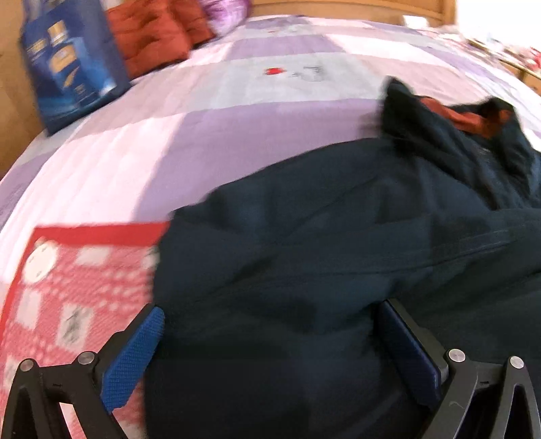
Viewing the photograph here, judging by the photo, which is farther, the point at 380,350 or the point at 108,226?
the point at 108,226

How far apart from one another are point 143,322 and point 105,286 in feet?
0.238

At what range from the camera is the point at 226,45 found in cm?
45.8

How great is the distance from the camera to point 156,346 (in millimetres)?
90

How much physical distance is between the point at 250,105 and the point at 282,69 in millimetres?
142

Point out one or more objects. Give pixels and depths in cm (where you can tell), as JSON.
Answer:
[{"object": "blue bag", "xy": [70, 64]}, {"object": "dark navy jacket", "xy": [321, 253], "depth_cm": 10.9}]

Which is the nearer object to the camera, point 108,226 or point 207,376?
point 207,376

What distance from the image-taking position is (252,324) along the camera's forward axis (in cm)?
10.0

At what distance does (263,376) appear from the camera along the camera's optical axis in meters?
0.086

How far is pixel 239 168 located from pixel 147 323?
134 millimetres

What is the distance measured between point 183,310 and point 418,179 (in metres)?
0.168

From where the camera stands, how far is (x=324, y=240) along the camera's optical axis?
116 millimetres

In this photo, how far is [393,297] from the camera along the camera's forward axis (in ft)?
0.330

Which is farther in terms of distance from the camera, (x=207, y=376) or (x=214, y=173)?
(x=214, y=173)

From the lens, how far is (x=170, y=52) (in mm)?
405

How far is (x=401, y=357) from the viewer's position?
73mm

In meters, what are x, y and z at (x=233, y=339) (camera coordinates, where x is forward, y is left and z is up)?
(0.097, 0.016, -0.052)

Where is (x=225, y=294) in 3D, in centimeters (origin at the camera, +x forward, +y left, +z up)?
(10.5, 2.0, -3.2)
